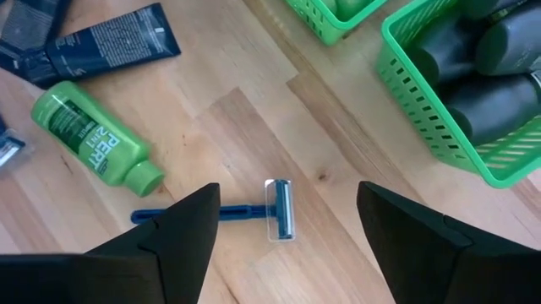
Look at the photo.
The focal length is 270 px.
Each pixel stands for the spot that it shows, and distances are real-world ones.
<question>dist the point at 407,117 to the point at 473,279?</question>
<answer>My estimate is 171 millimeters.</answer>
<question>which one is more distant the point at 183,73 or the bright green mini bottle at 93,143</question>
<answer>The point at 183,73 sits farther back.</answer>
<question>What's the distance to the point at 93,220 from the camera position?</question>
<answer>205 millimeters from the camera.</answer>
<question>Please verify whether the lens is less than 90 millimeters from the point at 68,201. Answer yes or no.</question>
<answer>no</answer>
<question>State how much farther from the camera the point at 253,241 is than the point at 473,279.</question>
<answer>The point at 253,241 is farther by 146 millimeters.</answer>
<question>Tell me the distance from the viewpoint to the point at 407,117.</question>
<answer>Approximately 206 millimeters.</answer>
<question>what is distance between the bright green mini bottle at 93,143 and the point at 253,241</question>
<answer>Somewhere around 129 millimeters.</answer>
